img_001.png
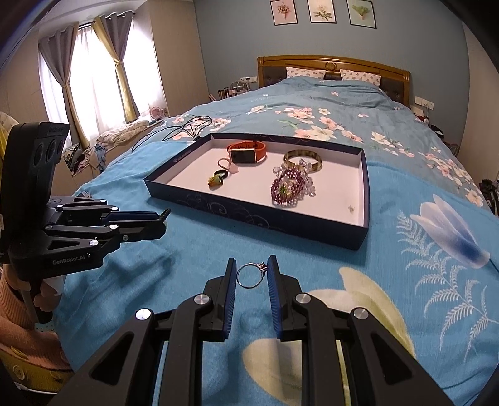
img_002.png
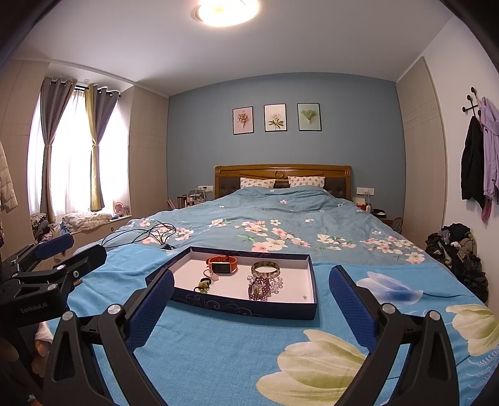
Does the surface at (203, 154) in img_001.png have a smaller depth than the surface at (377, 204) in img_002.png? yep
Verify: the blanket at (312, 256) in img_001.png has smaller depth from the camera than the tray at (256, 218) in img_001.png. yep
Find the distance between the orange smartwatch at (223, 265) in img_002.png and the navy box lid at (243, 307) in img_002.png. about 14.4 cm
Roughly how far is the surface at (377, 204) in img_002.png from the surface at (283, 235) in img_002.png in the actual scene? about 196.5 cm
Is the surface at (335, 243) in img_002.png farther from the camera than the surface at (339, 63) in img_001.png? nope
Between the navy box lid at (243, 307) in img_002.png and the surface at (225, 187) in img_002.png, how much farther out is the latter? about 230.0 cm
